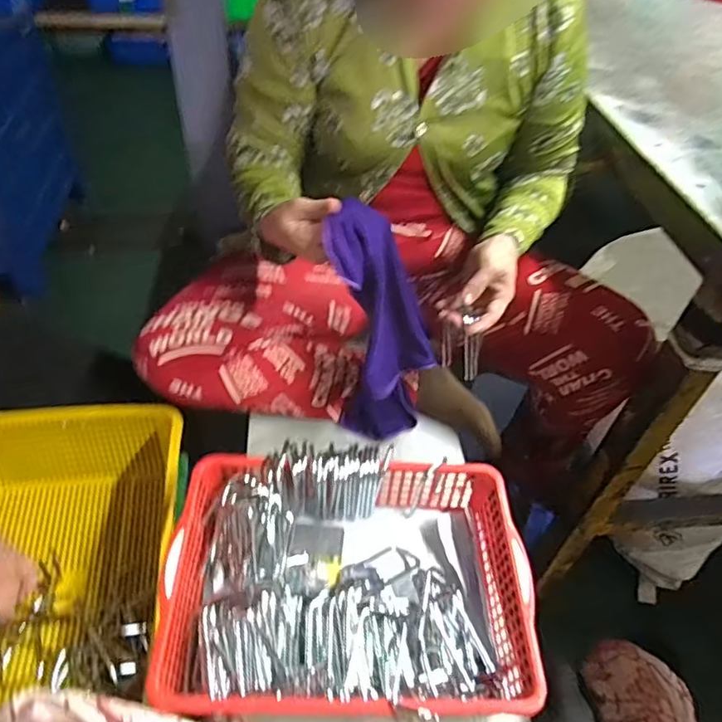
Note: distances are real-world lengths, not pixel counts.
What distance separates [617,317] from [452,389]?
0.239 m

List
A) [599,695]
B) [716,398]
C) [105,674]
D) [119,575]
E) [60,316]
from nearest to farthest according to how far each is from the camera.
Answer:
[599,695] < [105,674] < [119,575] < [716,398] < [60,316]

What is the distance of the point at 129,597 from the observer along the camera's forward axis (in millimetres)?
738

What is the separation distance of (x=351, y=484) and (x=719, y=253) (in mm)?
469

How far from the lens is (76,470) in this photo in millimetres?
809

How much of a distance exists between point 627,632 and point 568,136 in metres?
0.971

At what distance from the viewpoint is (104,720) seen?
443 mm

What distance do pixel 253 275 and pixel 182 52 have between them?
29.5 cm

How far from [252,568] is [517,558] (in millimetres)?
291

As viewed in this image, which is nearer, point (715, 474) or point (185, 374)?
point (185, 374)

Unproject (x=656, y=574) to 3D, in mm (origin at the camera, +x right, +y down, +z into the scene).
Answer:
(610, 442, 1177)

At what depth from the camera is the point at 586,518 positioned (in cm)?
92.0

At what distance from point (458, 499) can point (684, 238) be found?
40.4 centimetres

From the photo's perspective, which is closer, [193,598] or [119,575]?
[193,598]

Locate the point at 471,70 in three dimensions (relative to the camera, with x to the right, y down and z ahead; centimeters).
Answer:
(13.3, -35.0, 68.2)

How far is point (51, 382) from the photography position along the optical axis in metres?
1.585

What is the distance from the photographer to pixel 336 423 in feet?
2.678

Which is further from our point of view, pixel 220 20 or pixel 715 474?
pixel 715 474

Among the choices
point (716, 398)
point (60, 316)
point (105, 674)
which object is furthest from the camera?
point (60, 316)

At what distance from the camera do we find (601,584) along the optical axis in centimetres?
119.3

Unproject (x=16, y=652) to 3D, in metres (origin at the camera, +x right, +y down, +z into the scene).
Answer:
(-0.409, 0.346, 0.672)

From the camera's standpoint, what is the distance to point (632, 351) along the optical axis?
709 millimetres

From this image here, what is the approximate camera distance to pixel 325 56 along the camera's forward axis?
67.5 cm
